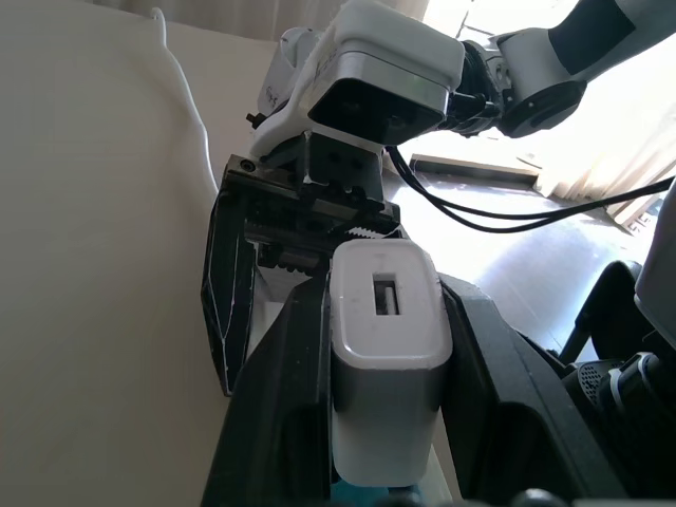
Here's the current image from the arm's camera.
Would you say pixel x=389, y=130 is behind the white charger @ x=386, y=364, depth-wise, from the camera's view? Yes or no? yes
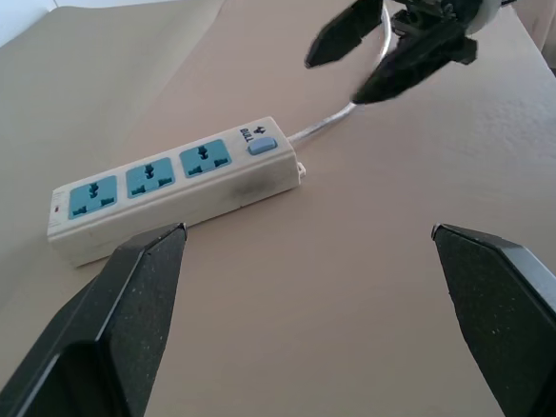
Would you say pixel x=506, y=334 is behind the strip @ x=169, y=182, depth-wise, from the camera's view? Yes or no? no
